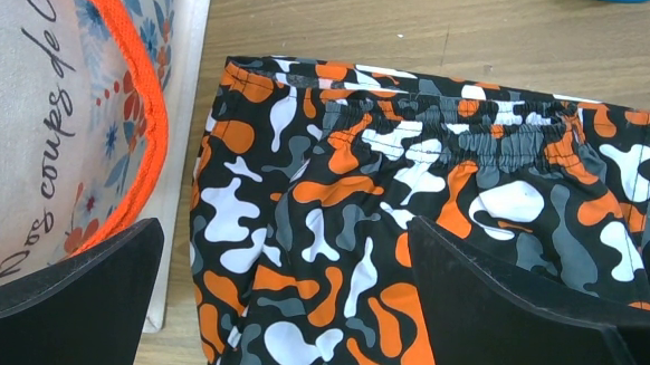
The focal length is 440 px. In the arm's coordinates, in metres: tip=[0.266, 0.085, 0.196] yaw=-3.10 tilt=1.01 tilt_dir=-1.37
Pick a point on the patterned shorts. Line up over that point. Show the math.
Patterned shorts: at (325, 154)
Where the gripper would land: (347, 226)
Gap right in the picture ≈ -0.012 m
Gap up in the picture ≈ 0.048 m
Picture right, in the arm's axes = (cos(yaw), sin(yaw)) = (cos(-3.10), sin(-3.10)) = (-0.999, -0.042)
Picture up, in the arm's axes = (-sin(yaw), cos(yaw)) = (0.042, -0.999)
Move = gap right · picture right + gap up · picture up = -0.012 · (-0.999, -0.042) + 0.048 · (0.042, -0.999) = (0.014, -0.047) m
Goal = tip + move = (0.266, 0.085) + (0.014, -0.047) = (0.280, 0.038) m
Length of the move = √(0.014² + (-0.047)²) = 0.049 m
Already lined up (within 0.02 m)? 0.049 ≥ 0.02, so no
